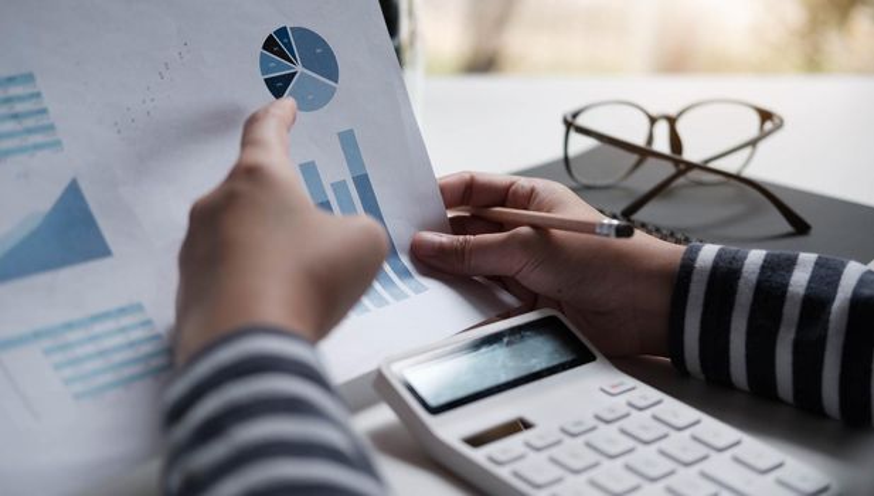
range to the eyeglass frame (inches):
33.5
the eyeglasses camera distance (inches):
39.1
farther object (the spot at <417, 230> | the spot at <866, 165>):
spot at <866, 165>
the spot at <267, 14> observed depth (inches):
25.5
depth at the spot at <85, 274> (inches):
22.4
